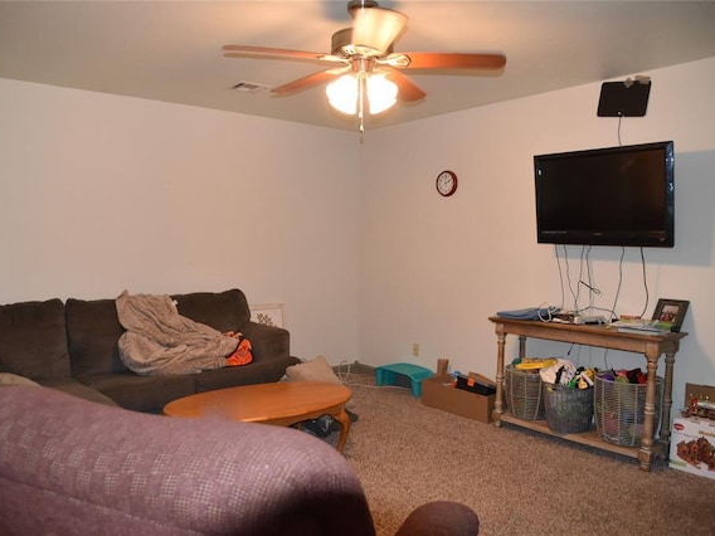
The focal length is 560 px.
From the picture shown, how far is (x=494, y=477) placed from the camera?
3179mm

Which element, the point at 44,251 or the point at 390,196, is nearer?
the point at 44,251

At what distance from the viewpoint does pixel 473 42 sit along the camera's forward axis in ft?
10.1

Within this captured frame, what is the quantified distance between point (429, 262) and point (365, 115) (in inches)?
56.3

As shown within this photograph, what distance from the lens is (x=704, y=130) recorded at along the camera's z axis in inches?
136

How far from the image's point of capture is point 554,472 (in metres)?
3.26

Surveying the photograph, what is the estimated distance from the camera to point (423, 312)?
5142 mm

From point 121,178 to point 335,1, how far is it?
98.4 inches

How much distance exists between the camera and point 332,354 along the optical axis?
18.3 feet

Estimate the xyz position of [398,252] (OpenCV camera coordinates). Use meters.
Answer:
(0.39, -0.15, 5.38)

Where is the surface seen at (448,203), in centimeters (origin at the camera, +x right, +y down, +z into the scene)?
(80, -57, 492)

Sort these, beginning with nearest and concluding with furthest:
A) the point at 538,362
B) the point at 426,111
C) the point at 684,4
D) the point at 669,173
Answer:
the point at 684,4
the point at 669,173
the point at 538,362
the point at 426,111

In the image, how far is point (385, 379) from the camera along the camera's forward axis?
5159mm

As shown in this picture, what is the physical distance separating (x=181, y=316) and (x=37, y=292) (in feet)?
3.30

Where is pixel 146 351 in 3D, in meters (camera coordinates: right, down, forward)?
(-1.42, 0.56, 3.73)

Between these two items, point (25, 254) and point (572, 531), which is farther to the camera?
point (25, 254)

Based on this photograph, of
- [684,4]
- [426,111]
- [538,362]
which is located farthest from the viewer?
[426,111]

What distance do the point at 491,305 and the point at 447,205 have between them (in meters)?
0.96

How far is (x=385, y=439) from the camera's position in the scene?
374 centimetres

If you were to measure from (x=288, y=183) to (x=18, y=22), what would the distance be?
2.73 m

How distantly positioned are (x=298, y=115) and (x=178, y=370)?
97.6 inches

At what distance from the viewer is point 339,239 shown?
5.66 m

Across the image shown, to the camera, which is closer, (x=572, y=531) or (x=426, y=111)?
(x=572, y=531)
